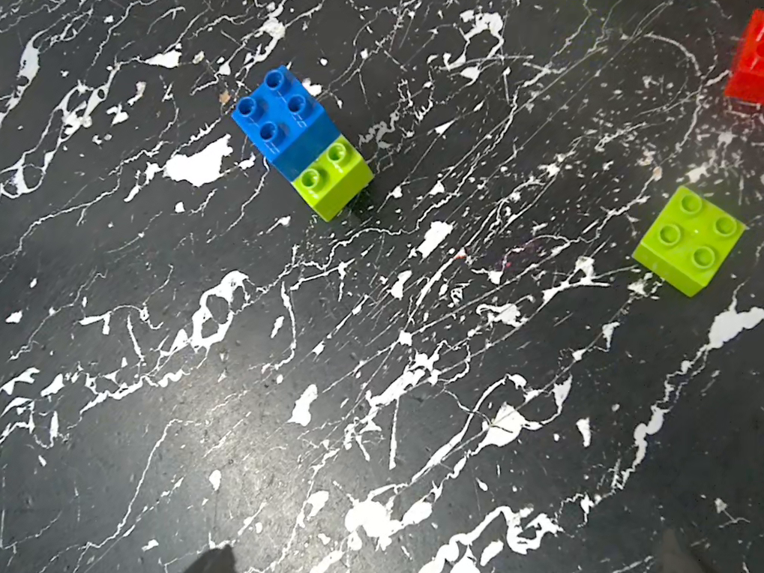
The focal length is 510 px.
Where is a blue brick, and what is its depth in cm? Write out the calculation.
Pixel: (283, 118)
Endpoints: (257, 148), (313, 97)
Span in the image = sqrt((313 - 257)**2 + (148 - 97)**2) = 76 px
Real span ~ 3.0 cm
Depth = focal length * real span / span in the image = 510 * 3.0 / 76 = 20.1 cm
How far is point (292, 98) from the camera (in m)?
0.212
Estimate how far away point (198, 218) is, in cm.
27.7
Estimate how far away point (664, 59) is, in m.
0.257
